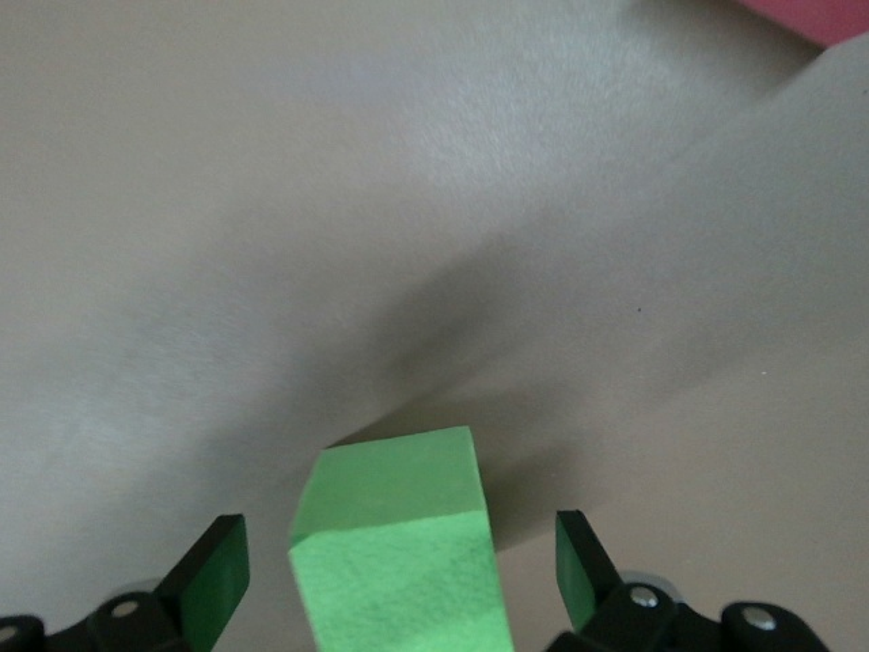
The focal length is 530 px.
Query: A box must be placed so both the pink block at [828, 23] and the green block at [390, 544] are to its left in the image. Which one should it sit just beside, the pink block at [828, 23] or the green block at [390, 544]?
Result: The pink block.
Query: Suppose each object is pasted where the other one was. Is the green block at [390, 544] now to the right or left of the pink block at [828, 23]?
Result: Right.
